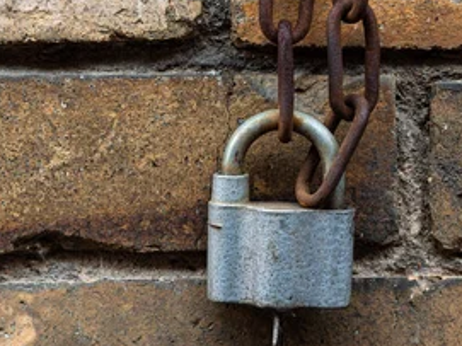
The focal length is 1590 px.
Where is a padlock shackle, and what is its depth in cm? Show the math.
Pixel: (271, 125)
Opposite edges: (231, 135), (336, 154)
Apparent span = √((336 - 231)² + (154 - 135)²) = 107 px
Actual span ≈ 4.0 cm
Distance = focal length · actual span / apparent span = 1590 · 4.0 / 107 = 59.4 cm
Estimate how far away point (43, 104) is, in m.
0.616
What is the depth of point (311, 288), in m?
0.574
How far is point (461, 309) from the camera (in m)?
0.622
